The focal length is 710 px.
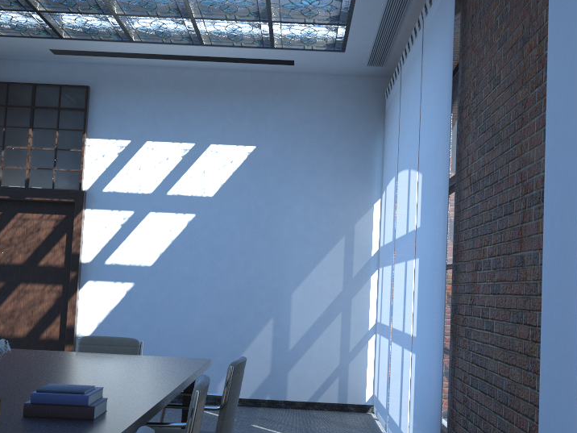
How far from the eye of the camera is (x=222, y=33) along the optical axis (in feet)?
24.6

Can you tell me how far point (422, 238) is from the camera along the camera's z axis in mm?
5503

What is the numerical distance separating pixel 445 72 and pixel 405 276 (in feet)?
6.57

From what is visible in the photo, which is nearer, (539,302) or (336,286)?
(539,302)

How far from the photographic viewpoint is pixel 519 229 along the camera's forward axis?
3.34m

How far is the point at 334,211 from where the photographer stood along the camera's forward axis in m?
8.51

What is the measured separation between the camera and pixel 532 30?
10.9 ft

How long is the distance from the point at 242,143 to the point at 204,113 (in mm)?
594

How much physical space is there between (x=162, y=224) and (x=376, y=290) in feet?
8.74

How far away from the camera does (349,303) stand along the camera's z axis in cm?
839

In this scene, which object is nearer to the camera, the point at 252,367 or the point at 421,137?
the point at 421,137

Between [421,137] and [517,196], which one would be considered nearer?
[517,196]

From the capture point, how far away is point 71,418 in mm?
2948

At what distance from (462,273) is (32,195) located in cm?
579

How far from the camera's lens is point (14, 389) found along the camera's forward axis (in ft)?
12.0

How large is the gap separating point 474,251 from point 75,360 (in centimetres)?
290

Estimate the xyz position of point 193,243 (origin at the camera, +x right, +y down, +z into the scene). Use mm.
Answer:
(-1135, 327, 8488)

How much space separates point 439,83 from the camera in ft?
16.9

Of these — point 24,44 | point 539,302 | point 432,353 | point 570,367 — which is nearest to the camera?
point 570,367

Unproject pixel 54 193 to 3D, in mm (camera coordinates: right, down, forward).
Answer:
(-2774, -276, 8484)

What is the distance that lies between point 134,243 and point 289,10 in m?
3.37

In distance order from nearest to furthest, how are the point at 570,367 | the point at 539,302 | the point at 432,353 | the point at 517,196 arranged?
the point at 570,367 → the point at 539,302 → the point at 517,196 → the point at 432,353

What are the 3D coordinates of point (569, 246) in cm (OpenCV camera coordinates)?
(99, 11, 251)
